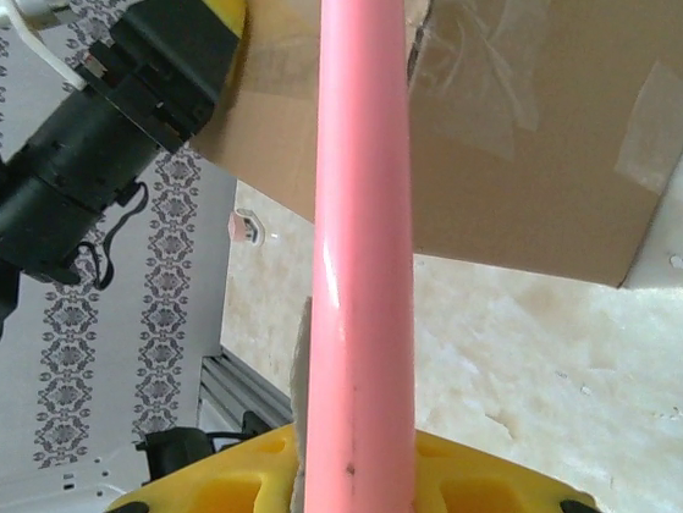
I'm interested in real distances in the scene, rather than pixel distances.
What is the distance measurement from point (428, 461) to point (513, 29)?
0.14 m

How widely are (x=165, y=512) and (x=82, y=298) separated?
748 mm

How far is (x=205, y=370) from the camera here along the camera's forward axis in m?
0.80

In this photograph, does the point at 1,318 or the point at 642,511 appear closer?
the point at 642,511

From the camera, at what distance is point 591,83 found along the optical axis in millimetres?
182

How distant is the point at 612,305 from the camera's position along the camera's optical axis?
0.810 feet

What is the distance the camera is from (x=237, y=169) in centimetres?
25.3

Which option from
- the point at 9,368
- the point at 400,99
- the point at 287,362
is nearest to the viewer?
the point at 400,99

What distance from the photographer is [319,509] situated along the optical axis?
0.178 feet

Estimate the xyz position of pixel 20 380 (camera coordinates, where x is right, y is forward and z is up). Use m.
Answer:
(-0.458, 0.678, -0.177)

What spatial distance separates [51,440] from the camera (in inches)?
27.79

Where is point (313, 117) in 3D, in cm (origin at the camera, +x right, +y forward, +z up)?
(-1.1, 19.0, 5.4)

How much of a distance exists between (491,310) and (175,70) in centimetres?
23.6

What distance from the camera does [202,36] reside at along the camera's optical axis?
0.25 metres

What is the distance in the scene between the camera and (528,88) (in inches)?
6.59

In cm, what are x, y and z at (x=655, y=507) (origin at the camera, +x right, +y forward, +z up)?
(14.9, 22.2, -11.9)

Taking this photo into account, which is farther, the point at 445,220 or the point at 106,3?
the point at 106,3

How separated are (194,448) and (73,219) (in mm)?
289

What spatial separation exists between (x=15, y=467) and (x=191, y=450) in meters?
0.40

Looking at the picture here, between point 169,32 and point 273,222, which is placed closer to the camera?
point 169,32

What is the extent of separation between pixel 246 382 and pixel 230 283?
0.490ft

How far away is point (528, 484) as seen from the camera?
2.64 inches

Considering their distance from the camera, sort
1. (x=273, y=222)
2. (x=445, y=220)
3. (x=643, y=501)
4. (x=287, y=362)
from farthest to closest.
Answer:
(x=273, y=222), (x=287, y=362), (x=643, y=501), (x=445, y=220)
